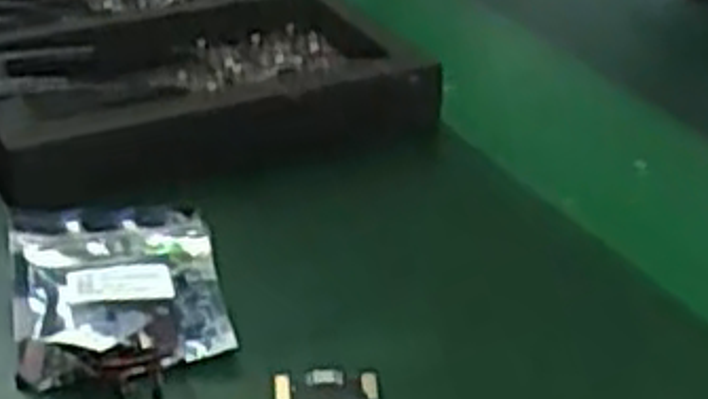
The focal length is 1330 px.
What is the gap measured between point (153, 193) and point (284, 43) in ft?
0.63

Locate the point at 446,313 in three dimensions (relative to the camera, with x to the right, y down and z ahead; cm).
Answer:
(3.7, 4.5, 53.0)

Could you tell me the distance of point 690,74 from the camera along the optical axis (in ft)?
3.42

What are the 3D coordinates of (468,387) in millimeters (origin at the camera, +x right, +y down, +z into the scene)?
(42, 70, 493)

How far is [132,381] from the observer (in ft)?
1.59

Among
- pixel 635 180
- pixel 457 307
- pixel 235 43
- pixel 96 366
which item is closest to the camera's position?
pixel 96 366

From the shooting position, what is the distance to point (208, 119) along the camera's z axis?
0.63 meters

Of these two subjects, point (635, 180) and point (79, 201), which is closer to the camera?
point (79, 201)

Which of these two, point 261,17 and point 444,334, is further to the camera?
point 261,17

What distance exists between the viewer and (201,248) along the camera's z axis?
22.48 inches

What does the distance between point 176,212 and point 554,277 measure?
0.17m

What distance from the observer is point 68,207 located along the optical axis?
59.4 centimetres

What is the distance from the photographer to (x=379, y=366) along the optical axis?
49.9 cm

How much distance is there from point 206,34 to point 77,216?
19.6 centimetres

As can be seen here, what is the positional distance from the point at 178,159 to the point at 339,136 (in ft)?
0.28

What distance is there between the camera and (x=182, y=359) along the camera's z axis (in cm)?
49.2

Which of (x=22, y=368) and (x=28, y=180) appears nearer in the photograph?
(x=22, y=368)

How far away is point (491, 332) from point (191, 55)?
296mm

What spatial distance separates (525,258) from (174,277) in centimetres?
14.6

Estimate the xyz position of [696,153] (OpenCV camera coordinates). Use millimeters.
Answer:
(174, -24, 673)

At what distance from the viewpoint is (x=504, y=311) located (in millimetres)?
524

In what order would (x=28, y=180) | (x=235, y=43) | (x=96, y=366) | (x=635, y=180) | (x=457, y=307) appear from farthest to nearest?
(x=235, y=43)
(x=635, y=180)
(x=28, y=180)
(x=457, y=307)
(x=96, y=366)

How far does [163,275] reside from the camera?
536 mm
